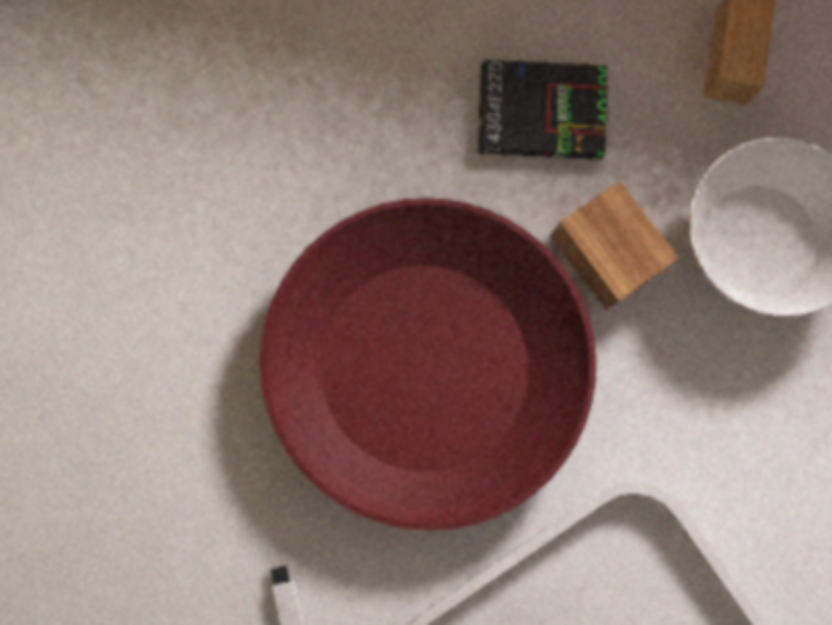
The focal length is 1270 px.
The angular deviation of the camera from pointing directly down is 13°.
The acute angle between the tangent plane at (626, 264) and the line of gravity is 90°.
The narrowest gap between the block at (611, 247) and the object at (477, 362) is 0.6 inches.
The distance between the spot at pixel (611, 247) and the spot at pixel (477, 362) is 4.7 inches.
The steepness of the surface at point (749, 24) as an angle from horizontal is 0°.
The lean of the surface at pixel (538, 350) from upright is 59°.
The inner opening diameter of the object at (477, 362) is 8.7 inches.
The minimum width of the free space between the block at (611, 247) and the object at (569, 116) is 1.0 inches.
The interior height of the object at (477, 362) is 1.1 inches.
